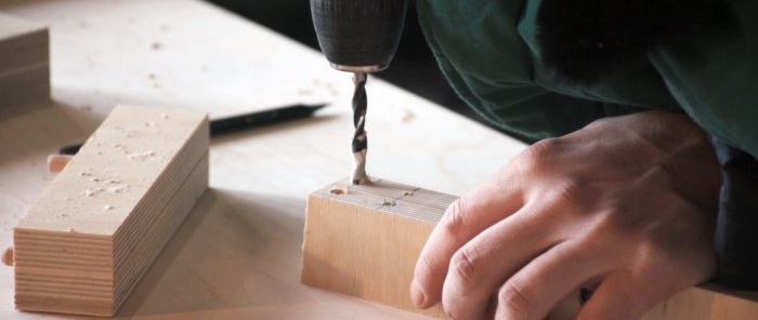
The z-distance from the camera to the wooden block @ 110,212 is 996 millimeters.
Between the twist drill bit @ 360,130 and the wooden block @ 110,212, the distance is 157 millimeters.
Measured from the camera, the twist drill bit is 1045 millimeters away.
